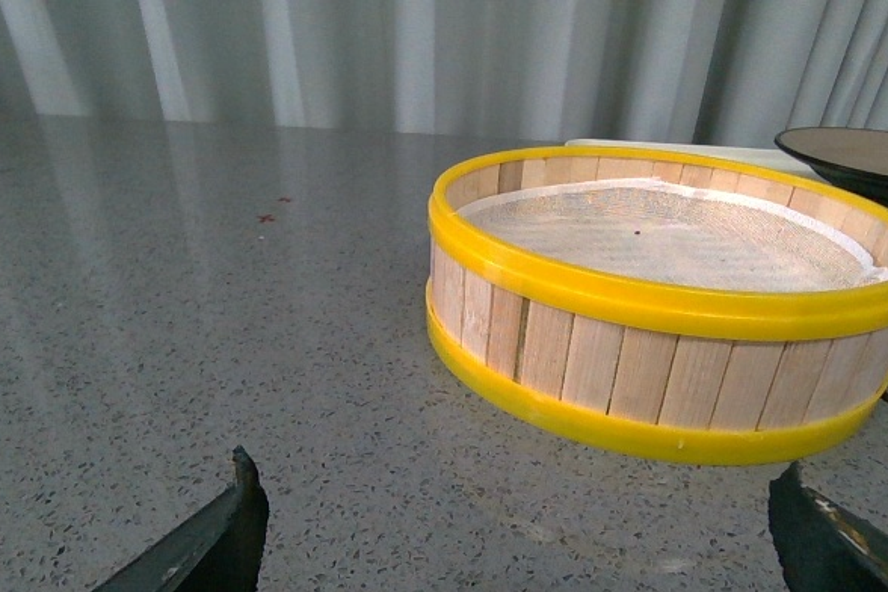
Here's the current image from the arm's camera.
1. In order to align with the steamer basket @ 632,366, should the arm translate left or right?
It's right for the steamer basket @ 632,366.
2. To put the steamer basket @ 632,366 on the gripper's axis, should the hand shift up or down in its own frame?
Shift down.
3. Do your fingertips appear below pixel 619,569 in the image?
No.
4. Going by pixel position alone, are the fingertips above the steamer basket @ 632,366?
No.
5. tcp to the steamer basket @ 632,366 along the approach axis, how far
I'd say 0.102 m.
